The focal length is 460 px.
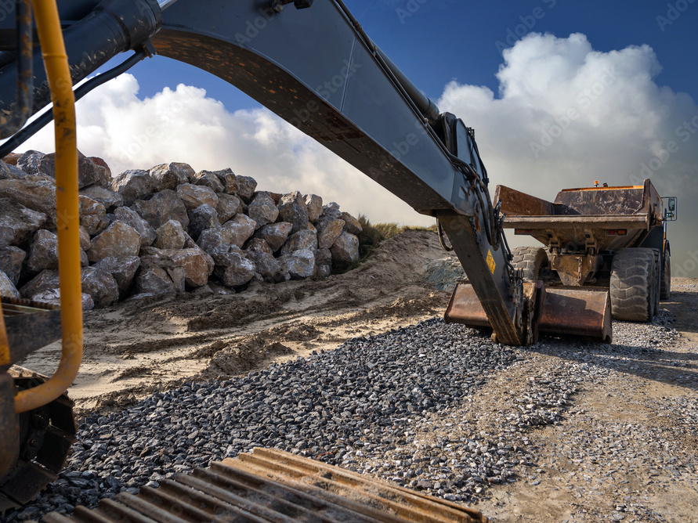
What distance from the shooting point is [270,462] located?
2800mm

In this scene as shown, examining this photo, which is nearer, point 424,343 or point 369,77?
point 369,77

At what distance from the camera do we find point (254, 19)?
2195 mm

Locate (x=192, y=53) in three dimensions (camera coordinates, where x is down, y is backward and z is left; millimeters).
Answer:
(-991, -2203, 745)

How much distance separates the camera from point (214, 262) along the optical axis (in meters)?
10.5

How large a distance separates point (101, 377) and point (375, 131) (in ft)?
14.5

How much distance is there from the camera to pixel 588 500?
2.69 metres

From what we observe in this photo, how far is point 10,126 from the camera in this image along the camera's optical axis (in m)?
1.31

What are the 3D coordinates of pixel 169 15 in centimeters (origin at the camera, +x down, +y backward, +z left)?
(-101, -190, 74)

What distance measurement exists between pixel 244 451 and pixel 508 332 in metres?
3.92

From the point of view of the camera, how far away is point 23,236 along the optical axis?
27.6ft

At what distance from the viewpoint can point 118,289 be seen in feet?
29.3

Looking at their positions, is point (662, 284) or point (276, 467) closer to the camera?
point (276, 467)

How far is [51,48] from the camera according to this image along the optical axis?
1252mm

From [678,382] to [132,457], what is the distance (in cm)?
545

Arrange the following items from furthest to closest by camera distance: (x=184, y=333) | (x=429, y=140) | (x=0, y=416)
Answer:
(x=184, y=333)
(x=429, y=140)
(x=0, y=416)

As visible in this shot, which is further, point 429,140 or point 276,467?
point 429,140

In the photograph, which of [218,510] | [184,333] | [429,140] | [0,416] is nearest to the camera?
[0,416]

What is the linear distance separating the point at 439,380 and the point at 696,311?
28.6 ft

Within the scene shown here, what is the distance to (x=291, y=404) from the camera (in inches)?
158

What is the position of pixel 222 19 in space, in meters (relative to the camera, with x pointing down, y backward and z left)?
(-1.09, -2.08, 0.57)

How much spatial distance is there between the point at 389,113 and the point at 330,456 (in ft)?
7.96

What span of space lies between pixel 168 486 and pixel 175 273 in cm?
763
